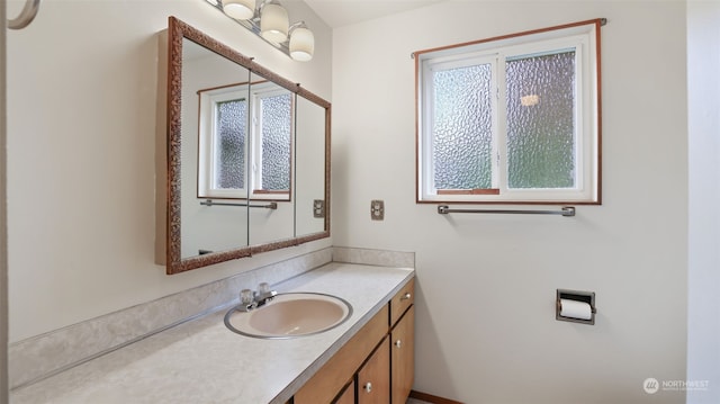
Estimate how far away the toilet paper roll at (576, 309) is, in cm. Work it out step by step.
Opposite edges: (560, 307), (592, 311)
Actual span ≈ 15.8 cm
Apparent span = √((592 - 560)² + (311 - 307)²) = 32 px
Focal length ≈ 310 px
Distance = focal length × actual span / apparent span = 310 × 15.8 / 32 = 153.1 cm
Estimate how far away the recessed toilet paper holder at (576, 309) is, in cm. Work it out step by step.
Opposite edges: (555, 310), (597, 310)
Actual span ≈ 21.1 cm
Apparent span = 597 - 555 = 42 px
Distance = focal length × actual span / apparent span = 310 × 21.1 / 42 = 155.7 cm
